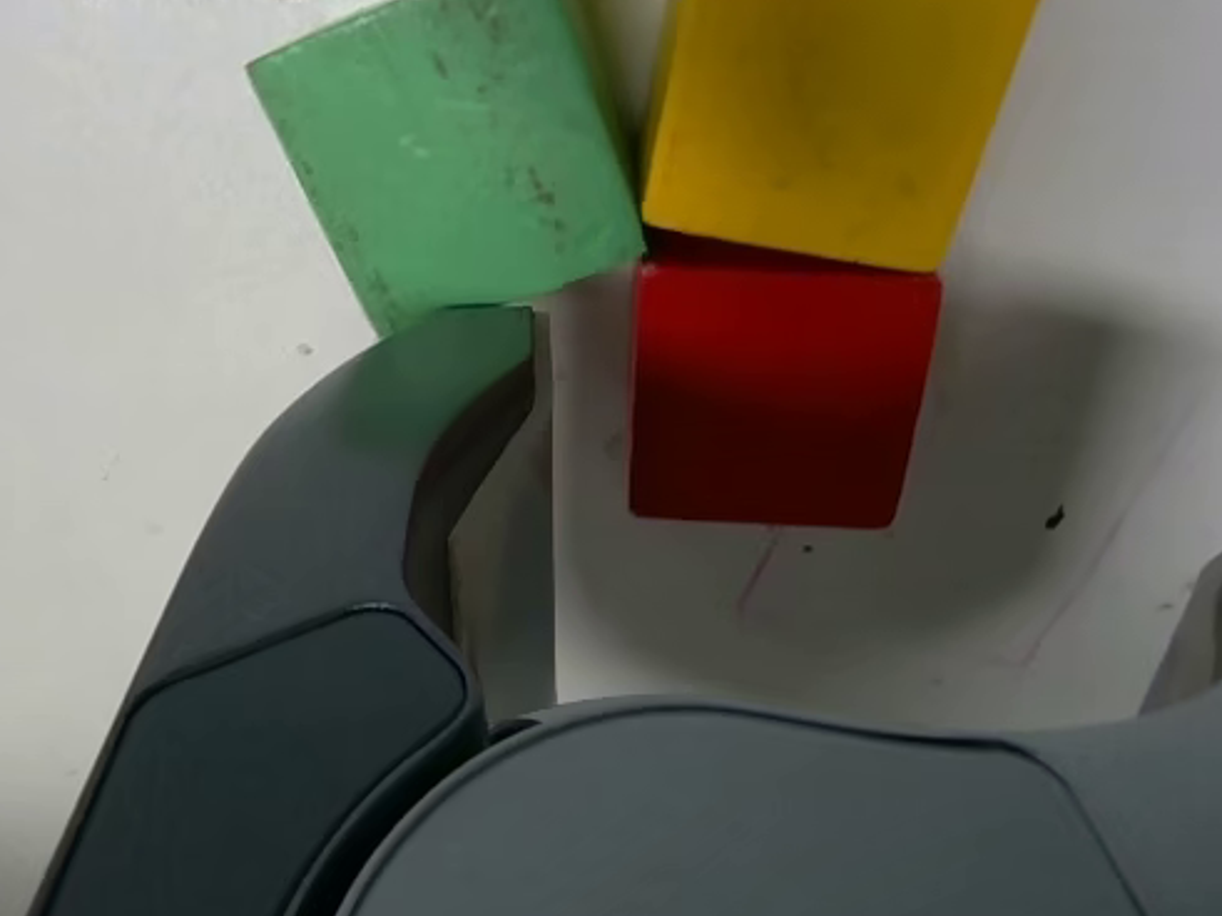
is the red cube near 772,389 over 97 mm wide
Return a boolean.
False
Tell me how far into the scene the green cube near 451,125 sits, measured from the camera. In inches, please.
5 in.
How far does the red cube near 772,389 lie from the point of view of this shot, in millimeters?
136 mm.
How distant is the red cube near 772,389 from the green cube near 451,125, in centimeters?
6 cm.
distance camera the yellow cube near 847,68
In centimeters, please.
12 cm.
